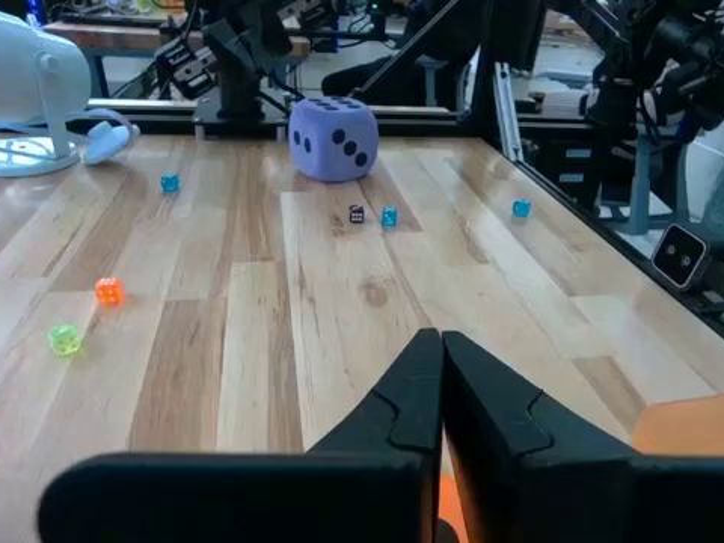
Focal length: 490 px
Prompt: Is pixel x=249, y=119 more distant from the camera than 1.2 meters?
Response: No

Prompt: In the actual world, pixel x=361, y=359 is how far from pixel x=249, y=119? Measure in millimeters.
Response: Around 487 millimeters

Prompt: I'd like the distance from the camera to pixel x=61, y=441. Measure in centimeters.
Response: Around 23.5 centimeters

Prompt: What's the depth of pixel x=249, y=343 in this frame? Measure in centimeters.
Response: Around 29.3 centimeters

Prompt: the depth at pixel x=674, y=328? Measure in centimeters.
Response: Around 32.1 centimeters

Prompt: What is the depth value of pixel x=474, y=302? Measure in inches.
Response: Around 13.3 inches

